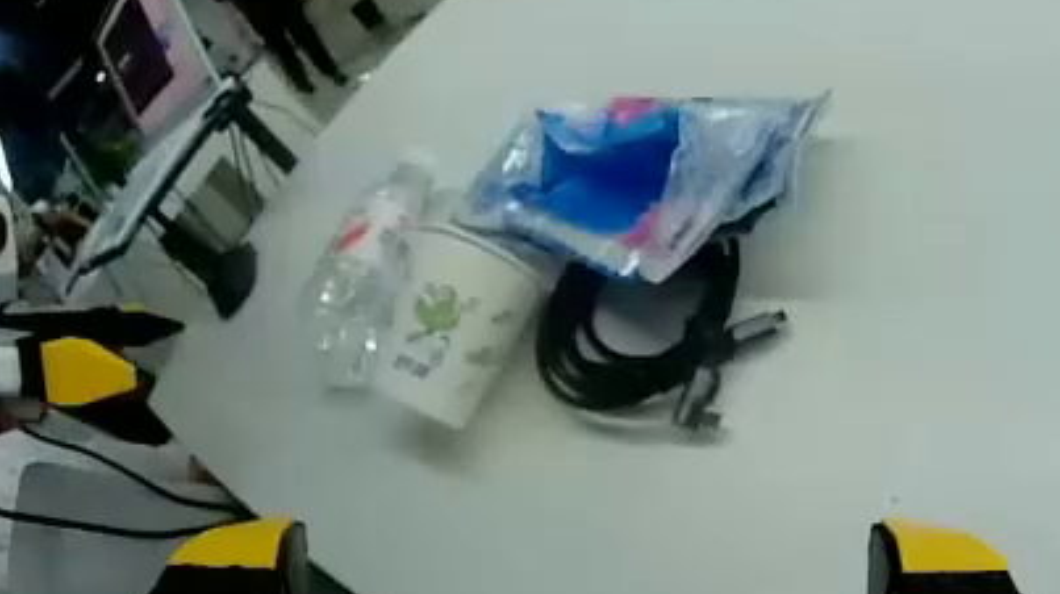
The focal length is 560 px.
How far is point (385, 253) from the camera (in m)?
0.34
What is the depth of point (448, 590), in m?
0.21
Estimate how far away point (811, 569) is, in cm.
15.9
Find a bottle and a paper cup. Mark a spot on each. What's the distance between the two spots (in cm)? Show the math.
Bottle: pixel (353, 285), depth ~ 32.3 cm
Paper cup: pixel (472, 295), depth ~ 24.4 cm
Gap across the image ~ 9.0 cm
Depth gap = 32.3 - 24.4 = 7.9 cm
Distance = sqrt(gap across the image**2 + depth gap**2) = sqrt(9.0**2 + 7.9**2) = 12.0 cm
